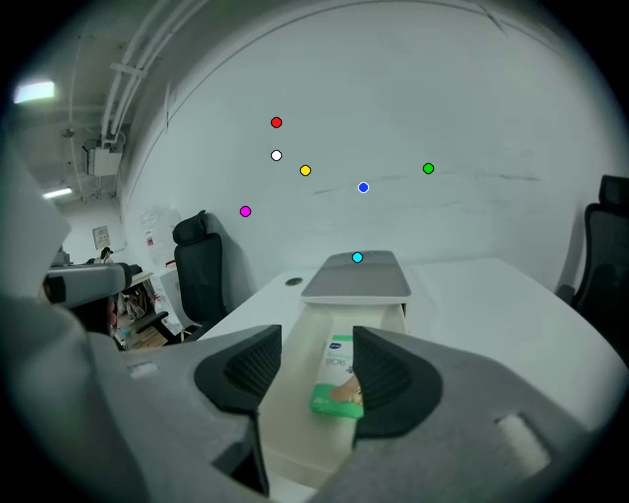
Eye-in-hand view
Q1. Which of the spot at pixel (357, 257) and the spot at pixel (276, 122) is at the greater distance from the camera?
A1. spot at pixel (276, 122)

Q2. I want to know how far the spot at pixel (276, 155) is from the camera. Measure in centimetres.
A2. 55.1

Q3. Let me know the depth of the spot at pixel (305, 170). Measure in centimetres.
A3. 53.5

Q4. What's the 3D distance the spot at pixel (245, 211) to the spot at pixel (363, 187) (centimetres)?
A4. 54.0

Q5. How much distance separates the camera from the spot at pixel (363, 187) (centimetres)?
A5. 48.7

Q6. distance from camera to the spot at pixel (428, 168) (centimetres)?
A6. 39.1

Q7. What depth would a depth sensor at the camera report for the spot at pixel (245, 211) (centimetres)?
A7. 67.3

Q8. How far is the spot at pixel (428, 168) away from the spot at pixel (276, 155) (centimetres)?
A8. 58.7

